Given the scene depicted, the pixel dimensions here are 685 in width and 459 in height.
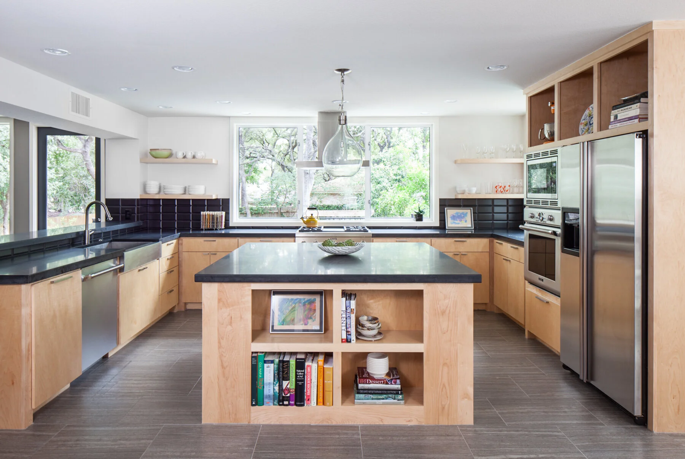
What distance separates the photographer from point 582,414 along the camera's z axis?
9.49 feet

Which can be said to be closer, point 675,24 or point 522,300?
point 675,24

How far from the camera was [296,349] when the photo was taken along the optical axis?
273cm

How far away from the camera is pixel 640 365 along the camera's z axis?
2.77 meters

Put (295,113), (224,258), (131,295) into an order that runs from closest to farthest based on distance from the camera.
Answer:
(224,258) → (131,295) → (295,113)

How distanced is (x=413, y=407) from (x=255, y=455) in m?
0.92

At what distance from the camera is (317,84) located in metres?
4.50

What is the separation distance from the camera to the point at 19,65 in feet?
12.3

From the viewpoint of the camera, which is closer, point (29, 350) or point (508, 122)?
point (29, 350)

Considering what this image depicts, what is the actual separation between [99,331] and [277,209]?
315 centimetres

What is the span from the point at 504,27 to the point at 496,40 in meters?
0.25

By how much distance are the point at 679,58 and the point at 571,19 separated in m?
0.63

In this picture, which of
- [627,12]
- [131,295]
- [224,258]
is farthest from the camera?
[131,295]

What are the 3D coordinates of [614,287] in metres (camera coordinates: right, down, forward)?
(1.69, 0.36, 2.97)

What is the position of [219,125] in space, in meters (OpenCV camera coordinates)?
(-1.62, -1.37, 6.32)

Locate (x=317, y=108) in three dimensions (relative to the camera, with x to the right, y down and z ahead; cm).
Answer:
(-30, -144, 570)

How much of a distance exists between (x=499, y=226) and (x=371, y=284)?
411 centimetres

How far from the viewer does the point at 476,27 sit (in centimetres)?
300

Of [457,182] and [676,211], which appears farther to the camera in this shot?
[457,182]

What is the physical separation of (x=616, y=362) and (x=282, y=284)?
6.93 feet

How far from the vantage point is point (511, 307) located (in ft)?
16.4

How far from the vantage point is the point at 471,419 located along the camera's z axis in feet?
9.00

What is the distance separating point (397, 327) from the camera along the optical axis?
304cm
